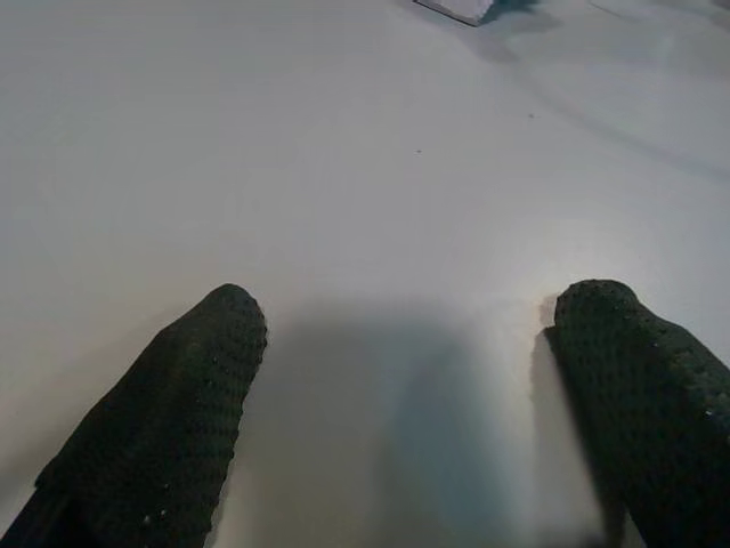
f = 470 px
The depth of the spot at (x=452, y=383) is 10 cm.
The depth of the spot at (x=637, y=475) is 7 cm.
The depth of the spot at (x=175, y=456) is 6 cm.
